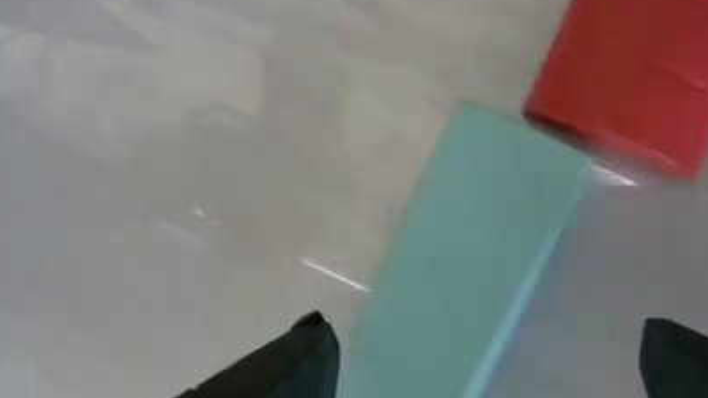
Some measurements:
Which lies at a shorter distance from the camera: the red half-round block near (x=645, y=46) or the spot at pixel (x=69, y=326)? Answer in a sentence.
The red half-round block near (x=645, y=46) and the spot at pixel (x=69, y=326) differ in depth, and the closer of them is the red half-round block near (x=645, y=46).

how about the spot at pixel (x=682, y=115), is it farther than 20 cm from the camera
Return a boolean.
False

